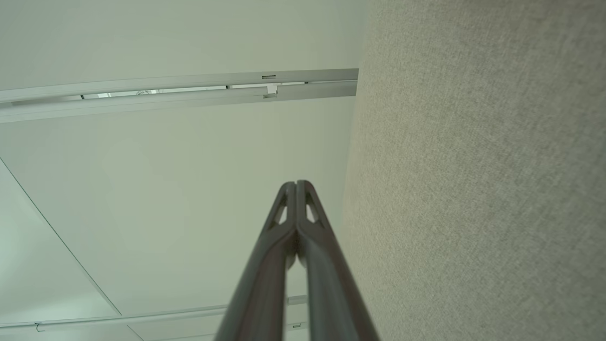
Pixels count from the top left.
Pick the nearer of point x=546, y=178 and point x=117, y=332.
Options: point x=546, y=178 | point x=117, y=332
point x=546, y=178
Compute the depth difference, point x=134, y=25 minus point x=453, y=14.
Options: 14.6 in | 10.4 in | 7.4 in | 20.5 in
14.6 in
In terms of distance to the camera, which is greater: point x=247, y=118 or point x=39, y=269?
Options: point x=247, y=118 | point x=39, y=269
point x=39, y=269
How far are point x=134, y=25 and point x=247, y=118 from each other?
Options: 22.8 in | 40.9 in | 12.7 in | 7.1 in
12.7 in
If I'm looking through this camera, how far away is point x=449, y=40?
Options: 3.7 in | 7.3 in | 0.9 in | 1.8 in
7.3 in
